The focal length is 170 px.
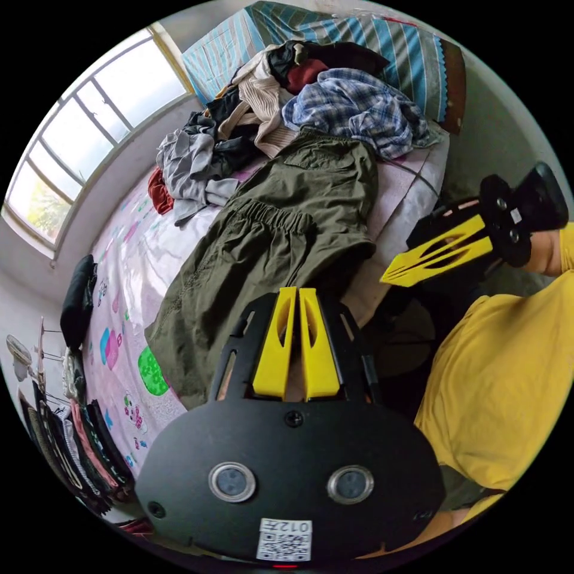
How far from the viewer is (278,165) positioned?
0.372 m

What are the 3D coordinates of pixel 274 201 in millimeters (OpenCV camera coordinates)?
(-30, -190, 319)

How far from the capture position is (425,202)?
0.270 metres

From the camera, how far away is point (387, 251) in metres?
0.256

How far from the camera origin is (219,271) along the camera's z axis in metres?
0.287

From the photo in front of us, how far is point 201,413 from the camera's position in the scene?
4.6 centimetres

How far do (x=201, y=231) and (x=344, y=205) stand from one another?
1.181 ft

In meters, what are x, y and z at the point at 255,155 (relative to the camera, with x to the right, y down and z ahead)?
(-0.113, -0.464, 0.451)

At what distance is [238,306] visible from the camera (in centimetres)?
27.8

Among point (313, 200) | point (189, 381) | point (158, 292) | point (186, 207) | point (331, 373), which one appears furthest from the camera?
point (186, 207)

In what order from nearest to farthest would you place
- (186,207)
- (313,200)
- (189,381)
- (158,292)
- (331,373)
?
(331,373), (189,381), (313,200), (158,292), (186,207)

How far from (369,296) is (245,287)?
0.666 feet

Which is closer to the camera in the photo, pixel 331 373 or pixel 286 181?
pixel 331 373

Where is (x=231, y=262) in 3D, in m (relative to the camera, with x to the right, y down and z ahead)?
(-0.100, -0.053, 0.279)

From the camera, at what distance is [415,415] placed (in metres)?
0.260

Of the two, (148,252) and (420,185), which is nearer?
(420,185)

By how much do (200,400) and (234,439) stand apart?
0.879 ft

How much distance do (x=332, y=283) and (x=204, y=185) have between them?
0.481 m

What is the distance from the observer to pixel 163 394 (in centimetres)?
26.6

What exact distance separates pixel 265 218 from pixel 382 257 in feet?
0.707

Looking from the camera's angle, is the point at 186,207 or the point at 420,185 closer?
the point at 420,185

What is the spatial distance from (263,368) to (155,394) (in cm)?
40.2

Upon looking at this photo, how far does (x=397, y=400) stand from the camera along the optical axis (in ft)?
0.998
